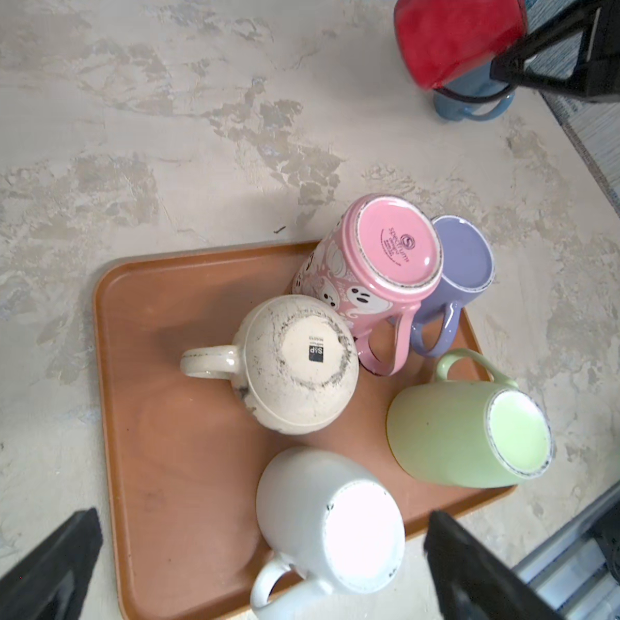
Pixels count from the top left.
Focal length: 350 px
Query: Which side of the image, right or left, is farther from the orange tray seen at (190,450)?
Result: right
Query: Put a dot at the midpoint of the red mug seen at (452,35) and the white mug seen at (287,365): is the white mug seen at (287,365) to the dot's left or right?
Result: left
Query: If a robot asked for the item further left, in the camera's view, chose wrongly, which did it take, the red mug seen at (452,35) or the white mug seen at (287,365)?
Result: the red mug
